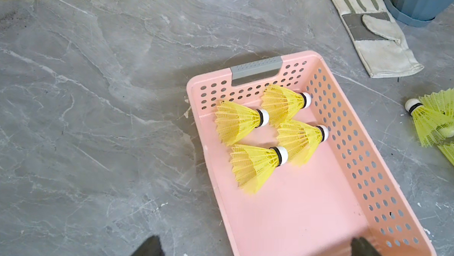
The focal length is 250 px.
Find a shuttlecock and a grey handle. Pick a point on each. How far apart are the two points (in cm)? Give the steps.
Shuttlecock: pixel (256, 162), depth ≈ 32.3 cm
Grey handle: pixel (263, 69), depth ≈ 36.9 cm
Offset in the image plane ≈ 11.8 cm
Depth offset = 36.9 - 32.3 = 4.6 cm
Total distance = √(offset in the image plane² + depth offset²) = √(11.8² + 4.6²) = 12.7 cm
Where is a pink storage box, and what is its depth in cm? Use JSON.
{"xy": [337, 198], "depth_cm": 37.6}
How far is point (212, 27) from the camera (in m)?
0.493
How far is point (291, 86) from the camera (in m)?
0.442
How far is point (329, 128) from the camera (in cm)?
40.4
